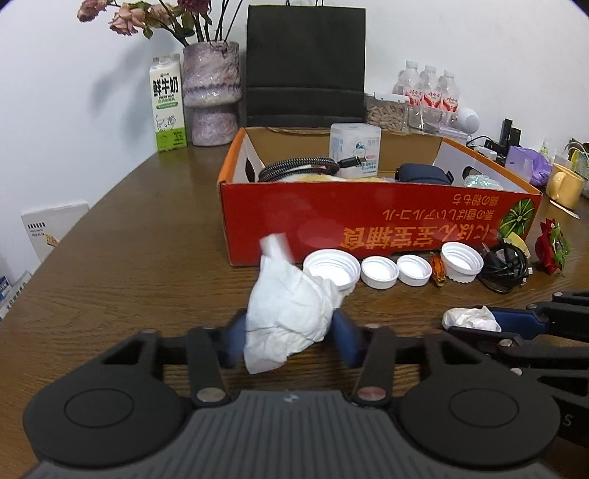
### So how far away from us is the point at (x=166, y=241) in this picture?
25.9 cm.

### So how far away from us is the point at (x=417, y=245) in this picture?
22.3 cm.

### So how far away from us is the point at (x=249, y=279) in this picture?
21.2 cm.

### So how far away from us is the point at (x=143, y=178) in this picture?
42.2 cm.

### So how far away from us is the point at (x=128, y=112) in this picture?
60.2 cm.

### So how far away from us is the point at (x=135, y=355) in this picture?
8.1 cm.

